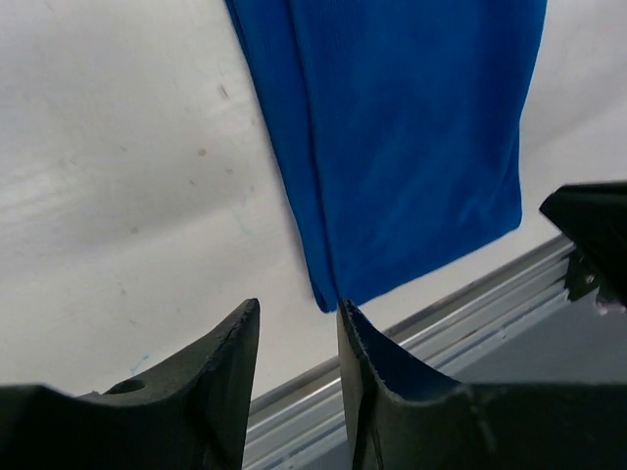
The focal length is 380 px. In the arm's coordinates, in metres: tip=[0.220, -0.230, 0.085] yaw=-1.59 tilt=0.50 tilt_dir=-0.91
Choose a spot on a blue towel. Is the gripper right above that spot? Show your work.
Blue towel: pixel (393, 100)
Where the gripper would land: (249, 219)
Offset right in the image ~ 0.076 m
Offset up in the image ~ 0.058 m
Image right, in the arm's axes = (cos(yaw), sin(yaw)) = (cos(-1.59), sin(-1.59)) = (-0.019, -1.000)
Image up, in the arm's axes = (-sin(yaw), cos(yaw)) = (1.000, -0.019)
Move = offset right * image right + offset up * image up = 0.076 * (-0.019, -1.000) + 0.058 * (1.000, -0.019) = (0.057, -0.077) m
New position = tip + move = (0.220, -0.230) + (0.057, -0.077) = (0.277, -0.307) m
Distance to move = sqrt(0.057**2 + (-0.077)**2) = 0.096 m
Lined up (within 0.02 m)? 0.096 >= 0.02, so no
